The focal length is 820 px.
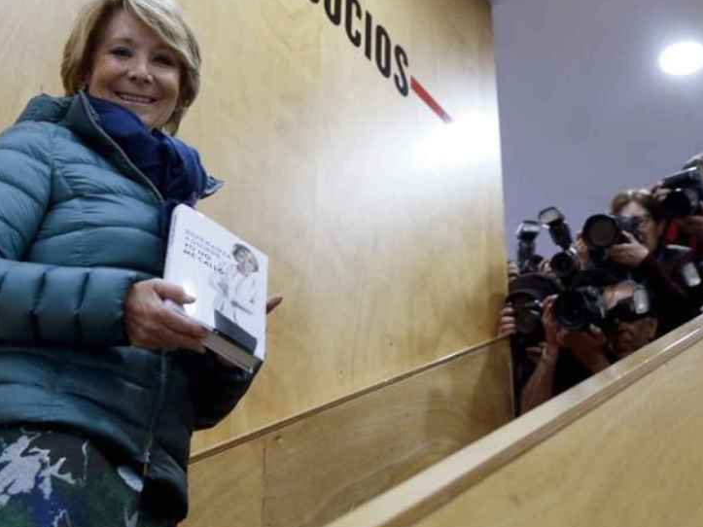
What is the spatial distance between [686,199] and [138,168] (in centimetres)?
204

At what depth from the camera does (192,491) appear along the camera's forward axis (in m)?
1.38

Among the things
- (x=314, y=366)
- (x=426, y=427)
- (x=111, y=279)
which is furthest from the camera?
(x=426, y=427)

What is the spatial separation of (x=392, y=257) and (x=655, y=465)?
114 centimetres

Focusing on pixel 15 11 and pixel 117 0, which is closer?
pixel 117 0

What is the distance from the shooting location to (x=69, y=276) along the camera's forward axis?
70 centimetres

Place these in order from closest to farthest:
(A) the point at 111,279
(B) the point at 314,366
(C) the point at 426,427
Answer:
(A) the point at 111,279, (B) the point at 314,366, (C) the point at 426,427

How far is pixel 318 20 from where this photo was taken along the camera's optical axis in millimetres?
2079

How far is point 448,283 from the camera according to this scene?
2498 millimetres

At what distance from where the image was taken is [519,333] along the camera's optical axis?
275cm

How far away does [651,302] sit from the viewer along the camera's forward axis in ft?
7.42

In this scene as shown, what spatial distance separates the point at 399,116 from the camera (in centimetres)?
241

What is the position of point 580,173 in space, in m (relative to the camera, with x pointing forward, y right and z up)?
(5.00, 1.38, 0.54)

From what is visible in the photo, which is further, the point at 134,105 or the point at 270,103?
the point at 270,103

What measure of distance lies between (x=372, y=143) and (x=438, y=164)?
438 mm

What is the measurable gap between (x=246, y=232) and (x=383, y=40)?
1004mm

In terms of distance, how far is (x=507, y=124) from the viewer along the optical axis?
4.52m

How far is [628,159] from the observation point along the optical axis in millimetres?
4923

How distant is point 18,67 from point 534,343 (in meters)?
1.92

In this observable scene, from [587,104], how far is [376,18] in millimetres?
2311

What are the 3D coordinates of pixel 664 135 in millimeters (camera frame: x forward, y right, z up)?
(4719, 1767, 723)

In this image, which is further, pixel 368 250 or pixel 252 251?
pixel 368 250

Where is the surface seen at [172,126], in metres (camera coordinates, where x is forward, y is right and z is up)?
(1.02, -0.22, 0.17)
